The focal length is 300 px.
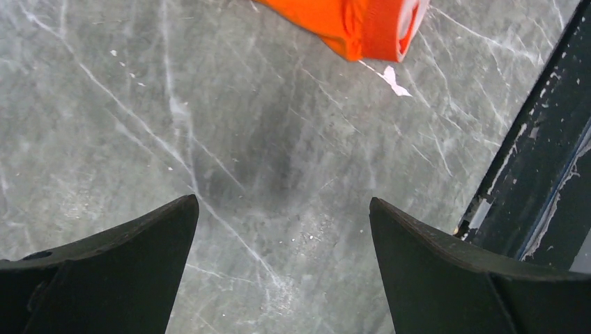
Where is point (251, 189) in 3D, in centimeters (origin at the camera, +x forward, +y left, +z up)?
(24.4, 3.5, -1.7)

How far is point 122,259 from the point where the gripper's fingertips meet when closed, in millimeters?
77

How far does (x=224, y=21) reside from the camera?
0.772ft

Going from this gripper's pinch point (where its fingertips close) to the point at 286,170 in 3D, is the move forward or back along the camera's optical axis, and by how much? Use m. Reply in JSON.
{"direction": "forward", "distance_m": 0.098}

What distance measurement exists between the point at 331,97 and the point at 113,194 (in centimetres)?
18.8

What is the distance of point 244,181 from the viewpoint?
0.243 meters

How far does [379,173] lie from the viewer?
0.858ft

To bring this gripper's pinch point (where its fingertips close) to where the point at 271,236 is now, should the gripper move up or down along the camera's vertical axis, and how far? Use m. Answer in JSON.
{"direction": "down", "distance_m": 0.039}

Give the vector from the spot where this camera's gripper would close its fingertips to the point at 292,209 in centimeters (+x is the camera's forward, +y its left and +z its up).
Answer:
(10.1, -0.4, -1.6)

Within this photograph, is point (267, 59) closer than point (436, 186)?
Yes

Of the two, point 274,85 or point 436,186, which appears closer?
point 274,85

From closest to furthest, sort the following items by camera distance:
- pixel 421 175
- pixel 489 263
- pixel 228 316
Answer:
pixel 489 263 → pixel 228 316 → pixel 421 175

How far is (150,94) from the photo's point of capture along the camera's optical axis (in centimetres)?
22.8

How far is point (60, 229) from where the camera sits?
0.221 meters

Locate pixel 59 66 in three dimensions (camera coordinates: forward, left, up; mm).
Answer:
(217, 172, 75)

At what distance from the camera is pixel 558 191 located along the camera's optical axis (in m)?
0.287

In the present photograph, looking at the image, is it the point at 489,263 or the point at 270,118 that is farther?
the point at 270,118

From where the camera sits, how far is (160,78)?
0.751 feet

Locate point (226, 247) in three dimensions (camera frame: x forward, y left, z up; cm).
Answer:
(24.2, 5.5, -6.3)

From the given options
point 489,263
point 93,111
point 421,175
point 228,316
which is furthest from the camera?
point 421,175

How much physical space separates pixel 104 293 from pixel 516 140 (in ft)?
1.102

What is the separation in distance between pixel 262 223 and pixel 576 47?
342 mm

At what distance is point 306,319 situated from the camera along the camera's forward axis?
0.840 ft

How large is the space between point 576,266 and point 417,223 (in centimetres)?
31.0

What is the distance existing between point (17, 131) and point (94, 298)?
0.214 meters

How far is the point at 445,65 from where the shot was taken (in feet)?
0.879

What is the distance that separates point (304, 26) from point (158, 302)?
20.5cm
